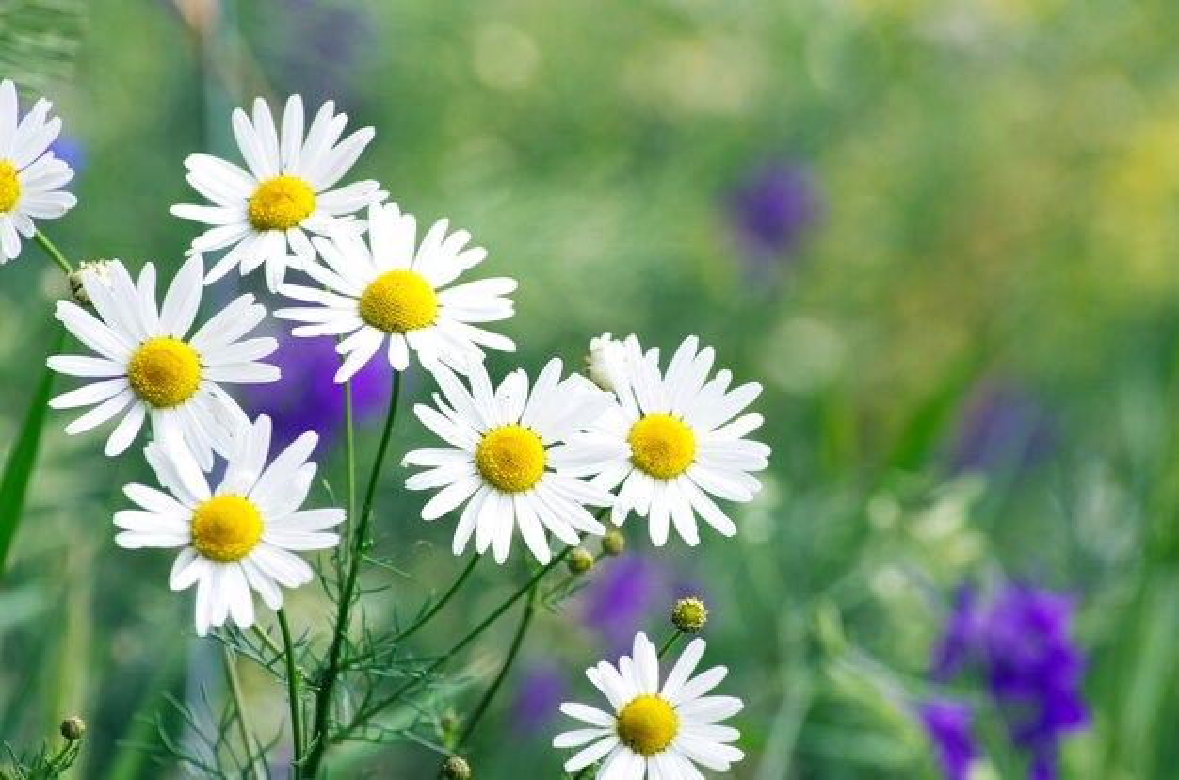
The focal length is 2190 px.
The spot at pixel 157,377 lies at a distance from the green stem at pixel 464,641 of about 0.065 m.
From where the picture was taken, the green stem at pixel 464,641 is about 0.356 m away.
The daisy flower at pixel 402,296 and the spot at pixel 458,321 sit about 0.011 m from each other.
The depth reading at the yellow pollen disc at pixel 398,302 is 0.360 m.
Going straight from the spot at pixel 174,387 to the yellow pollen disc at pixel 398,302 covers 0.039 m.
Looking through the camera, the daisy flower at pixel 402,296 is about 0.361 m away.
